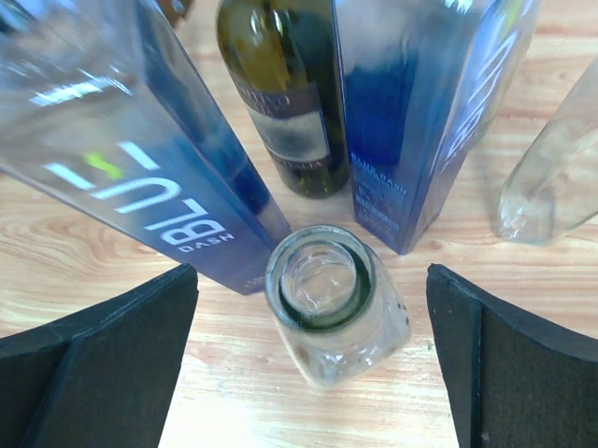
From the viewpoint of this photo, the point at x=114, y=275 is 0.401 m away.
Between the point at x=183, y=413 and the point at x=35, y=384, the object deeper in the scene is the point at x=183, y=413.
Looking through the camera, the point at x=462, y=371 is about 0.108 m away.
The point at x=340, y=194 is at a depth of 0.386 m.
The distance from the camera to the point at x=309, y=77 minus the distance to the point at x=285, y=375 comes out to -0.116 m.
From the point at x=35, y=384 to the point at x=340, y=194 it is 0.332 m.
